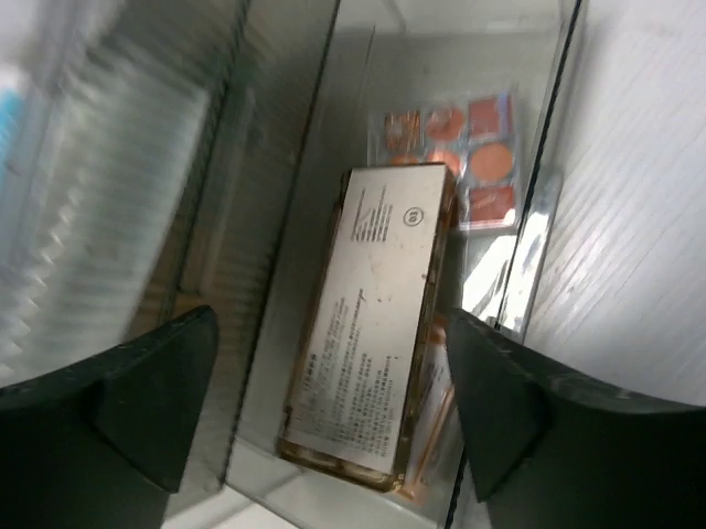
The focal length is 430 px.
The distance between the lens and the surface at [512, 170] is 19.1 cm.
The distance between the lens and the surface at [137, 43] is 11.1 cm.
The distance between the lens and the surface at [669, 395] is 16.4 cm.
